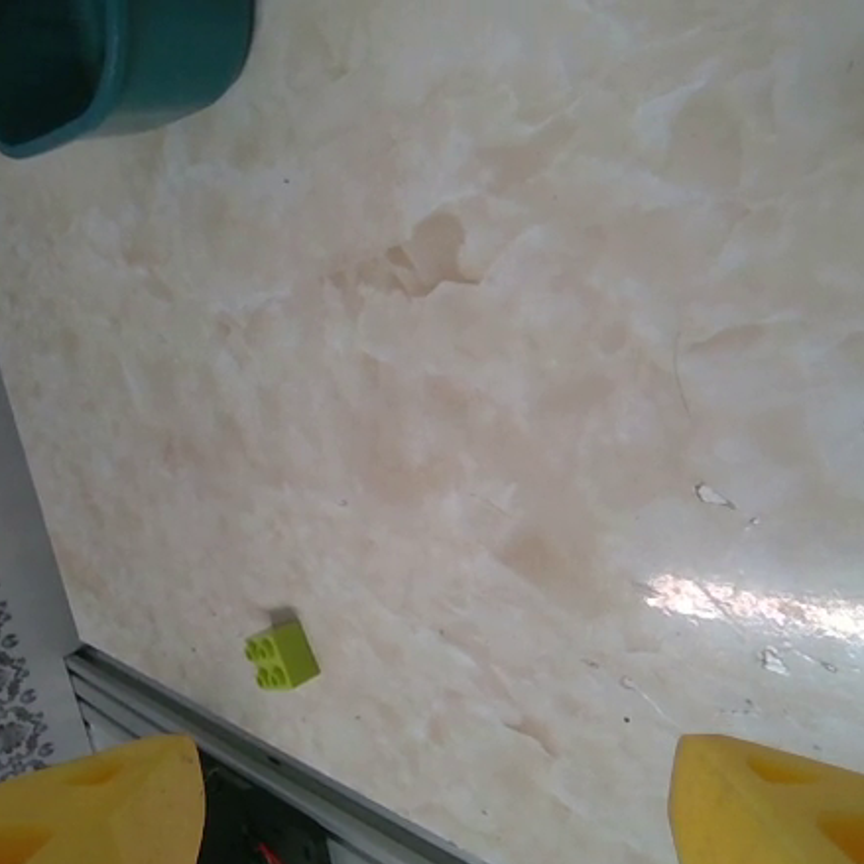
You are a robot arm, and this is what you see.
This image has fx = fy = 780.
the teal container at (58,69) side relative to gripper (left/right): Left.
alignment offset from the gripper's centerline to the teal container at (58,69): Left: 18.3 centimetres / up: 9.1 centimetres.
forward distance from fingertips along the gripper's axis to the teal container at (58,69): 36.0 centimetres.
